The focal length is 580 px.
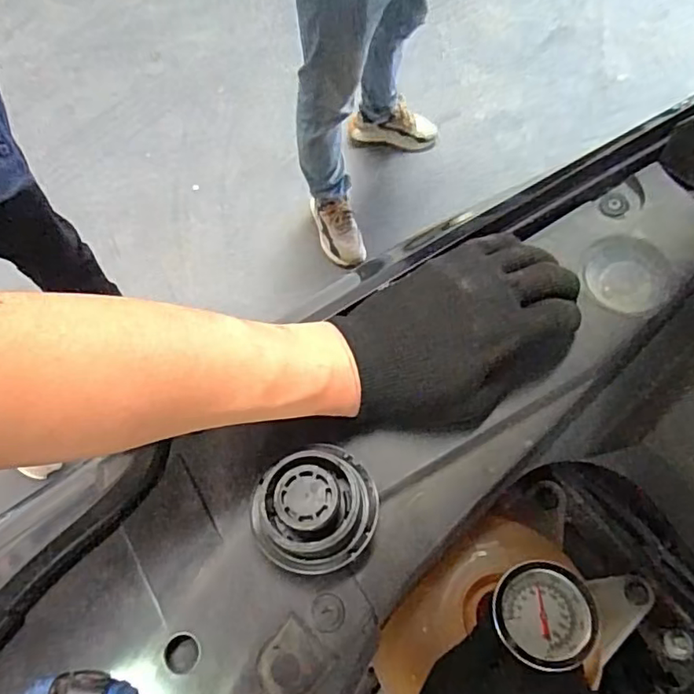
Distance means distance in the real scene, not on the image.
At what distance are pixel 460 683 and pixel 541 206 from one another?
315 mm

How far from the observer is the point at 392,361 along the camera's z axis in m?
0.34

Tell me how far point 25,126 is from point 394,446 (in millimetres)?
1932

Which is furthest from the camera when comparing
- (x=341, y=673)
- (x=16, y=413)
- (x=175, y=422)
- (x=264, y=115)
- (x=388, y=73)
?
(x=264, y=115)

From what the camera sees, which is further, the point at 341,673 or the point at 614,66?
the point at 614,66

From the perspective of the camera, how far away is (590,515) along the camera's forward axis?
0.46 meters

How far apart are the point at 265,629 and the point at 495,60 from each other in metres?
2.08

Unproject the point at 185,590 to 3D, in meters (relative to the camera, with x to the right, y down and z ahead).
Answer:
(-0.095, 0.144, 0.329)

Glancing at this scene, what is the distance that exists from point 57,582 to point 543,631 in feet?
0.89

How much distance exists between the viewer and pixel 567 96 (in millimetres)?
1993

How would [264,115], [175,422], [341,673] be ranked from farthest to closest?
[264,115] > [341,673] > [175,422]

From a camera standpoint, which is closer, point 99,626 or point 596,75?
point 99,626

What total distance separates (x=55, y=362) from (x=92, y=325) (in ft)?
0.08

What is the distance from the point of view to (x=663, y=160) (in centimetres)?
43.5

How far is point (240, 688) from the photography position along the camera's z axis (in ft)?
1.01

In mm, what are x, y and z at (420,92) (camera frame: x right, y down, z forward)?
(233, -812, 1934)

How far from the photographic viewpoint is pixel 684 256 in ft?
1.35

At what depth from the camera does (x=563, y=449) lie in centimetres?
39.2

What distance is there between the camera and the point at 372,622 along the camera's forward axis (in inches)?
12.47

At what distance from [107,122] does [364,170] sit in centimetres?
83.1

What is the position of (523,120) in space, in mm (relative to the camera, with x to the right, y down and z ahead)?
(552, -709, 1913)

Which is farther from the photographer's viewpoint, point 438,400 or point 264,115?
point 264,115

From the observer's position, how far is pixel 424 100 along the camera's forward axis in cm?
193.4
